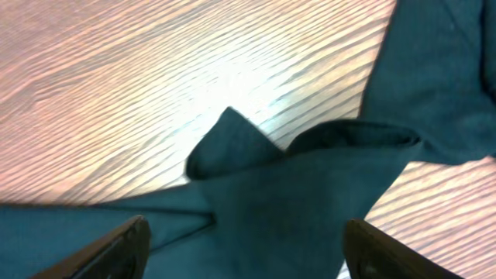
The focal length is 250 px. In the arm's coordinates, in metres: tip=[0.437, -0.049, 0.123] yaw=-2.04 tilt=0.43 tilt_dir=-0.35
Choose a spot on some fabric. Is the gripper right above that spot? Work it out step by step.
Fabric: pixel (249, 224)
Spot straight below the gripper: (254, 178)
Gap right in the picture ≈ -0.004 m
Gap up in the picture ≈ -0.041 m
Picture right, in the arm's axes = (cos(yaw), sin(yaw)) = (cos(-2.04), sin(-2.04)) = (-0.452, -0.892)
Picture up, in the arm's axes = (-sin(yaw), cos(yaw)) = (0.892, -0.452)
Move = gap right × picture right + gap up × picture up = -0.004 × (-0.452, -0.892) + (-0.041) × (0.892, -0.452) = (-0.035, 0.022) m
Goal = tip + move = (0.437, -0.049) + (-0.035, 0.022) = (0.402, -0.027) m
Distance to move = √((-0.035)² + 0.022²) = 0.041 m
Lined up (within 0.02 m)? 0.041 ≥ 0.02, so no
